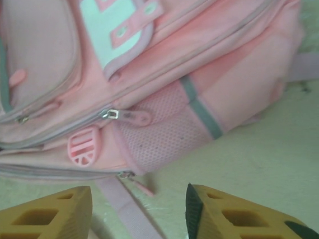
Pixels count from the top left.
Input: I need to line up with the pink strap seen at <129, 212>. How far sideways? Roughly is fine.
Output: Maybe 1 cm to the left.
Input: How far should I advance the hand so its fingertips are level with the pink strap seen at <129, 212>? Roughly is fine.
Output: 9 cm in the pointing direction.
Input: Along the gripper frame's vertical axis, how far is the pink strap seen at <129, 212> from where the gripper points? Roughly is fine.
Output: 13 cm down.
